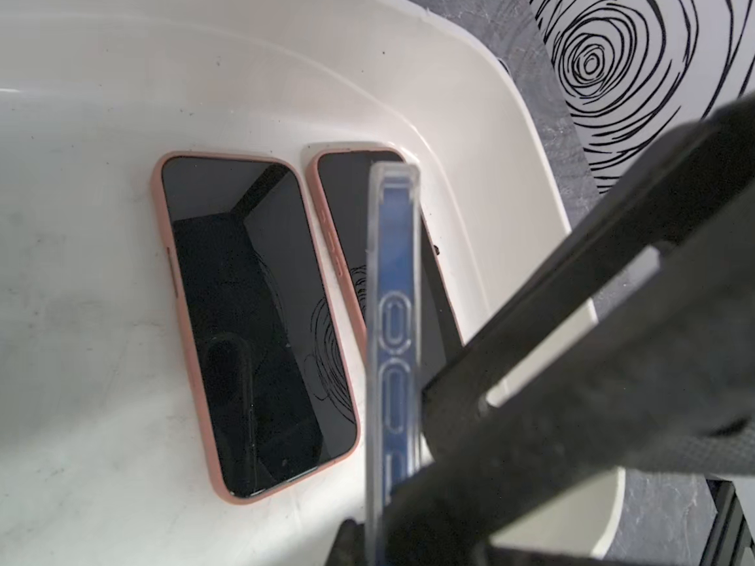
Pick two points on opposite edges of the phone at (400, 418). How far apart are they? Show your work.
Actual size ≈ 1.0 cm
Endpoints: (366, 418), (419, 418)
Apparent size = 419 − 366 = 53 px
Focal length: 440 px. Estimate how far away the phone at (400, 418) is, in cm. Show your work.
Distance from the camera = focal length × actual size ÷ apparent size = 440 × 1.0 ÷ 53 = 8.3 cm
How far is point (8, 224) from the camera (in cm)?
16.4
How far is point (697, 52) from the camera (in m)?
0.47
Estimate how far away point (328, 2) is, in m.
0.20
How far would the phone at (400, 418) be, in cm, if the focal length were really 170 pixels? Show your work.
Distance from the camera = focal length × actual size ÷ apparent size = 170 × 1.0 ÷ 53 = 3.2 cm
